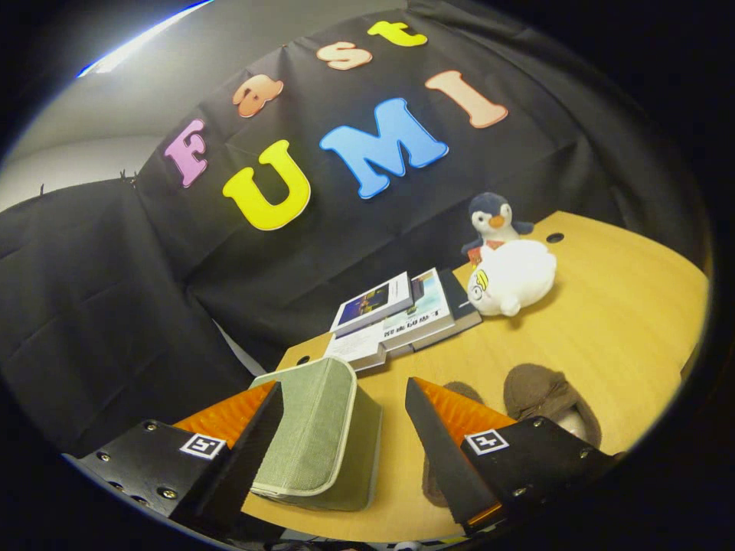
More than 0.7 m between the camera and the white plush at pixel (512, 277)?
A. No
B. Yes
A
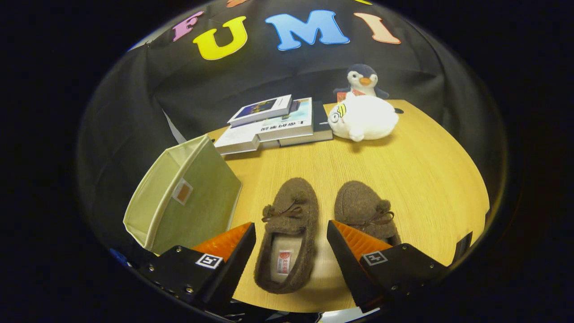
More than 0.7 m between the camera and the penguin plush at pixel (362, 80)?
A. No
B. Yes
A
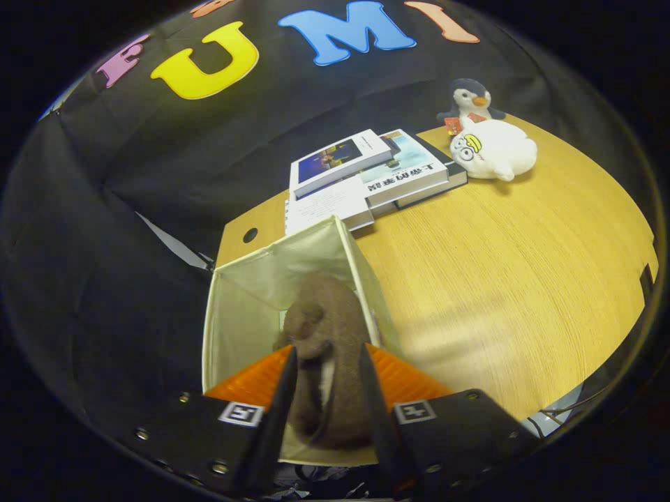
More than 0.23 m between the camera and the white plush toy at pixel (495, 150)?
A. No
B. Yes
B
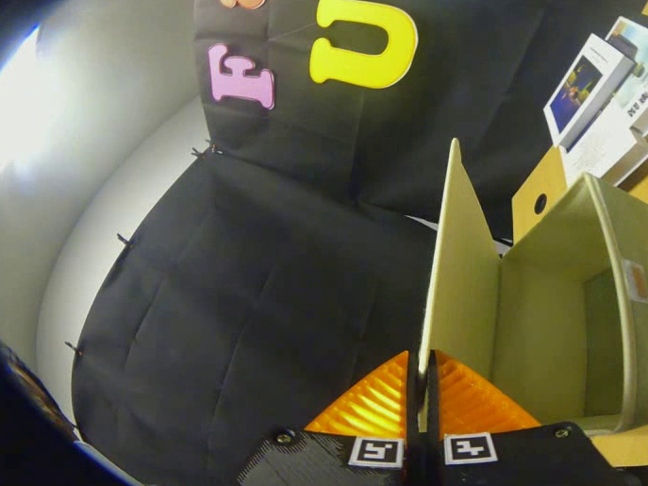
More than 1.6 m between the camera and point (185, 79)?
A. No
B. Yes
B
